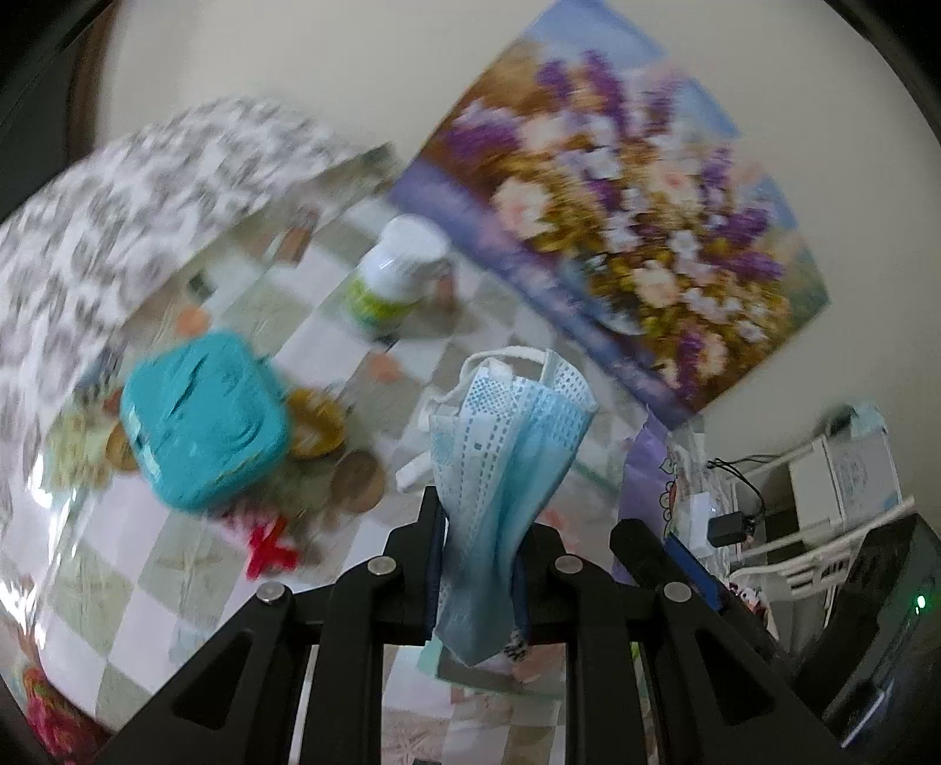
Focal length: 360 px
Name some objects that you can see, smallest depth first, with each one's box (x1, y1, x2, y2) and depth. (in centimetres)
- teal plastic case: [120, 331, 289, 511]; 13.2 cm
- purple packet: [612, 414, 676, 585]; 14.0 cm
- red plastic object: [246, 516, 299, 580]; 17.9 cm
- white pill bottle: [345, 214, 450, 338]; 23.4 cm
- yellow tape roll: [286, 388, 345, 459]; 23.6 cm
- flower painting: [392, 0, 827, 424]; 34.5 cm
- black power adapter: [706, 511, 749, 548]; 44.2 cm

